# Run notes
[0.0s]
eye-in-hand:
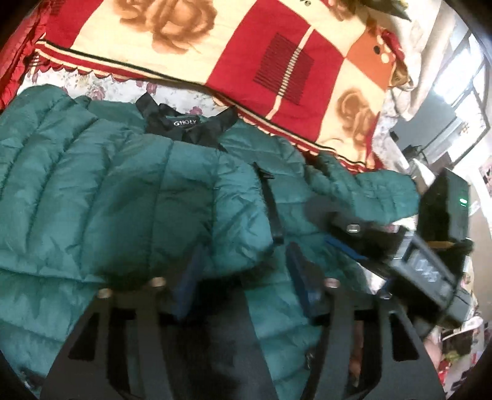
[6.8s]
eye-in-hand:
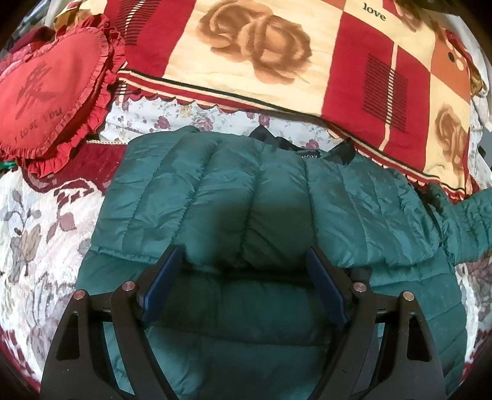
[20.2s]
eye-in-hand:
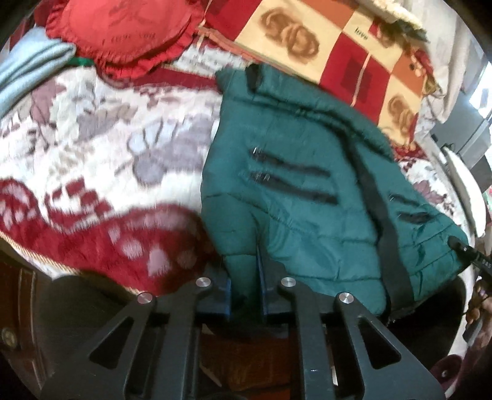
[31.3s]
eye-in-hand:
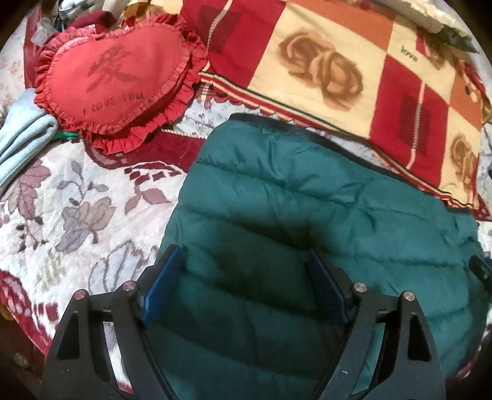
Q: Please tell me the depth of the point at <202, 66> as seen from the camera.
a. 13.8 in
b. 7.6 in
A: a.
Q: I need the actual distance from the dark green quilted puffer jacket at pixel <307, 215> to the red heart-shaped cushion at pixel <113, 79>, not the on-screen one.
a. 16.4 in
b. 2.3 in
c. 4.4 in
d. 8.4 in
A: a.
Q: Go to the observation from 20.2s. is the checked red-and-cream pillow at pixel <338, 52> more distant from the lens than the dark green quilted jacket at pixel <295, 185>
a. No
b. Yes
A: b.
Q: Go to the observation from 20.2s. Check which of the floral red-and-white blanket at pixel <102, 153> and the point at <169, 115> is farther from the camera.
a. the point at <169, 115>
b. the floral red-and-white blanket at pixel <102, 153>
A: a.
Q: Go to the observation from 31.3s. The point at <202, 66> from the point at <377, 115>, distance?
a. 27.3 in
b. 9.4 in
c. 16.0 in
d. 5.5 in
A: c.
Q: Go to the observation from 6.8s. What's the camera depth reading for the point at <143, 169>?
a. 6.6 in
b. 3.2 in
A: a.
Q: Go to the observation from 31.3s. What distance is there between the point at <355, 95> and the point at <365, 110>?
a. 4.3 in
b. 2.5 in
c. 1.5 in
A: c.
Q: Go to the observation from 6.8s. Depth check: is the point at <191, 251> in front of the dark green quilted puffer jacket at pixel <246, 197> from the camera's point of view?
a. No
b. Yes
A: b.
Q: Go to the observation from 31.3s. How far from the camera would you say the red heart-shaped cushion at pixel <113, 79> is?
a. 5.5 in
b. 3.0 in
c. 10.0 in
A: c.
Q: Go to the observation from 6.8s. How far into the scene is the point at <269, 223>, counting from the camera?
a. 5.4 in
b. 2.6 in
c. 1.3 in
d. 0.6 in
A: a.
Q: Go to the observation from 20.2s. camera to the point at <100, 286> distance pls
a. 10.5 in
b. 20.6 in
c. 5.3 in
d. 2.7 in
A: c.
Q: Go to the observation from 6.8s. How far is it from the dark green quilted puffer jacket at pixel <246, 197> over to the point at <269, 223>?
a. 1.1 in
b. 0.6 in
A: a.
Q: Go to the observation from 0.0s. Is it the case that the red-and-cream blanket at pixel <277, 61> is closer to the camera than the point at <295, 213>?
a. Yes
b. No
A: b.
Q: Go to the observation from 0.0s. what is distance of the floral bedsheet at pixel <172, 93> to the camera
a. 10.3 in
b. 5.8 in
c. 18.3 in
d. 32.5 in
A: a.
